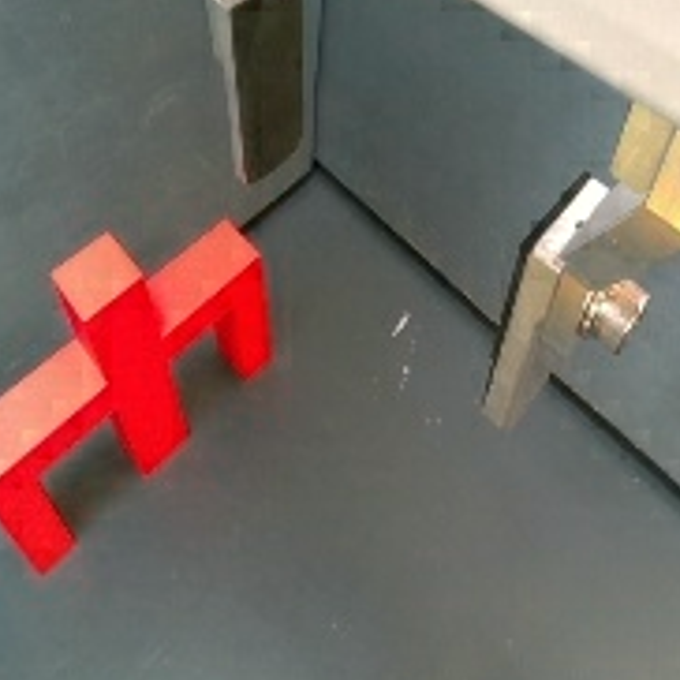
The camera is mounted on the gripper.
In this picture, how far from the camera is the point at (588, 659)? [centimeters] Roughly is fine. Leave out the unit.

28

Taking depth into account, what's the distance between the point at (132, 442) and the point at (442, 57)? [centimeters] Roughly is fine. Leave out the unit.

27

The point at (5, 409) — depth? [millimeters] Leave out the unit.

266

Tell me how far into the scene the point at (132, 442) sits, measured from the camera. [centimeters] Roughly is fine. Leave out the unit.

30

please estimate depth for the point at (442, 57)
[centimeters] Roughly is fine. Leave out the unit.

40

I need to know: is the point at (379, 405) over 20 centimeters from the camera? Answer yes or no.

Yes.

